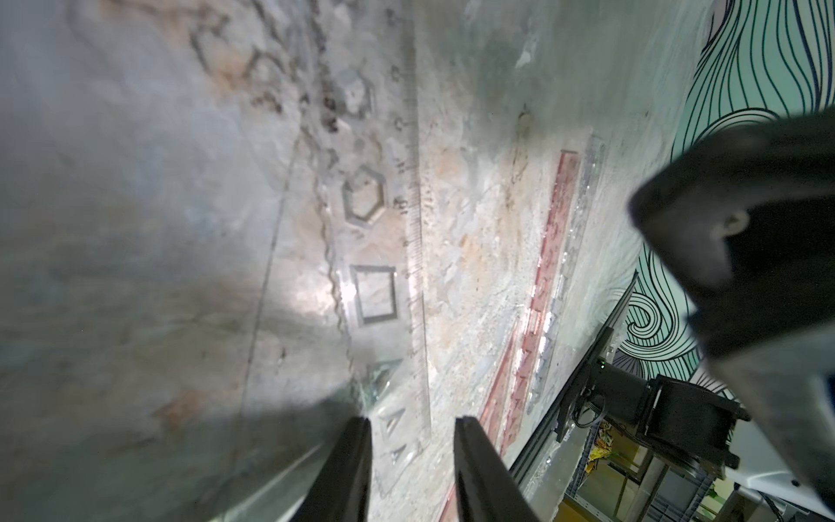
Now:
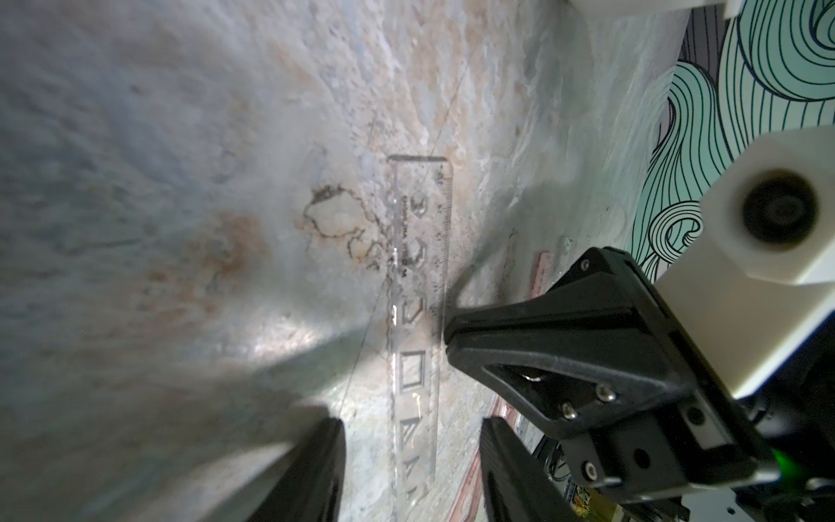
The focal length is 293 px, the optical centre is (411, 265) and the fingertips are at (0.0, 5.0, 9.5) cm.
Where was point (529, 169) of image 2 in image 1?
[545, 11]
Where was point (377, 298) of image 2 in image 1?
[288, 167]
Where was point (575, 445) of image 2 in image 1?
[615, 388]
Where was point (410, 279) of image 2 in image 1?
[349, 142]
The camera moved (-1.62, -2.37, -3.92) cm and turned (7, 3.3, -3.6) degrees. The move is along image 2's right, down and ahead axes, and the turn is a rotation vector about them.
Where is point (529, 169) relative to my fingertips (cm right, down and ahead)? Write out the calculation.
Same point in image 1: (545, 11)
Lens distortion: small
Corrected for the turn = (545, 11) rotated by (-7, -3.3, 3.6) degrees = (527, 80)
Shift in y = 80 - 169 = -89 px
Pixels from centre = 80 - 265 = -185 px
Depth = (focal length · move down - pixels from centre · move ahead) / shift = (293 · (-2.37) - (-185) · (-3.92)) / (-89) = (-694.41 - 725.2) / (-89) = -1419.61 / (-89) = 16.0 cm
Right of the camera ≈ 6.4 cm
Down from the camera ≈ -4.9 cm
Offset = (right, down, depth) - fingertips = (6.4, -4.9, 16.0) - (0.0, 5.0, 9.5) = (6.4, -9.9, 6.5) cm
If I closed now, would that point be between the fingertips? no
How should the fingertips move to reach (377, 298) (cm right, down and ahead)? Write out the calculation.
Same point in image 1: (288, 167)
Lens distortion: small
Corrected for the turn = (288, 167) rotated by (-7, -3.3, 3.6) degrees = (278, 196)
Shift in y = 196 - 298 = -102 px
Pixels from centre = 196 - 265 = -69 px
Depth = (focal length · move down - pixels from centre · move ahead) / shift = (293 · (-2.37) - (-69) · (-3.92)) / (-102) = (-694.41 - 270.48) / (-102) = -964.89 / (-102) = 9.5 cm
Right of the camera = (x - centre x) · depth / focal length = (377 - 411) · 9.5 / 293 = -1.1 cm
Down from the camera = (y - centre y) · depth / focal length = (298 - 265) · 9.5 / 293 = 1.1 cm
Offset = (right, down, depth) - fingertips = (-1.1, 1.1, 9.5) - (0.0, 5.0, 9.5) = (-1.1, -3.9, 0.0) cm
If I closed now, would that point be between the fingertips? no
